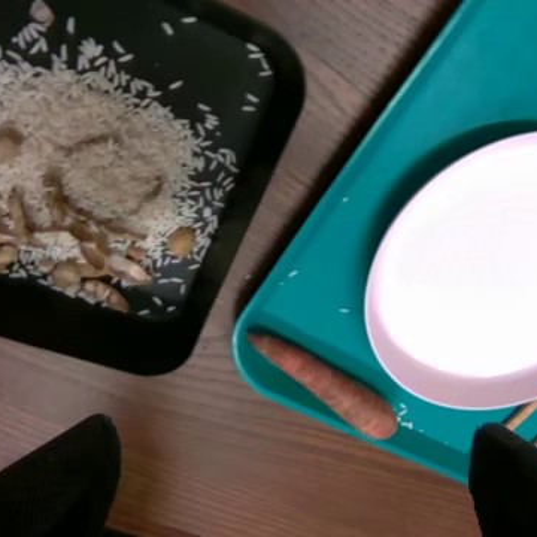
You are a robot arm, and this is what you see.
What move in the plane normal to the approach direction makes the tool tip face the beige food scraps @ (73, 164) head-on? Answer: Aligning the claw with the beige food scraps @ (73, 164) in the gripper's own frame takes 10.7 cm left and 1.5 cm up.
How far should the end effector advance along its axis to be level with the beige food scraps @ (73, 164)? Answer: Along where the gripper points, the separation between its tips and the beige food scraps @ (73, 164) is 16.0 cm.
